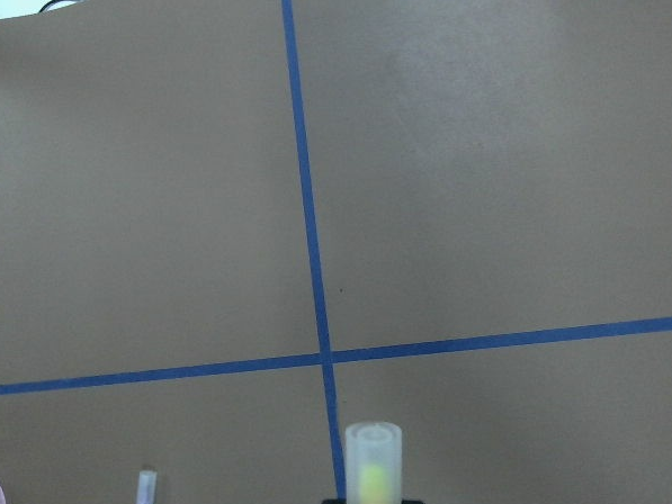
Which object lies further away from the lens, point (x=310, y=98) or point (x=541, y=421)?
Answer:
Point (x=310, y=98).
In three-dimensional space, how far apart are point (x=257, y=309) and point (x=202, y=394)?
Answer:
About 9.5 centimetres.
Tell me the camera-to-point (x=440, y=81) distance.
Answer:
About 45.3 centimetres.
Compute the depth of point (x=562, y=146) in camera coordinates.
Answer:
About 42.5 centimetres.
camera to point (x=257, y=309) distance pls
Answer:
About 47.5 centimetres.
